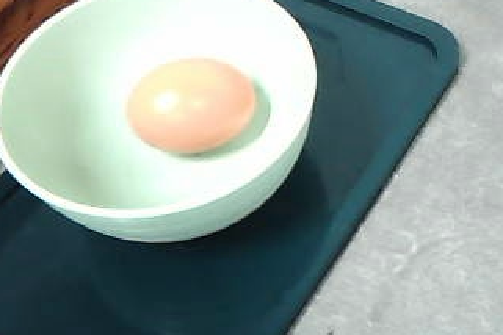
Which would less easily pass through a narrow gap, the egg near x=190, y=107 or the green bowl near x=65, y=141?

the green bowl

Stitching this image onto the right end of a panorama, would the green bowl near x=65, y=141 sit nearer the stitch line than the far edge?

yes

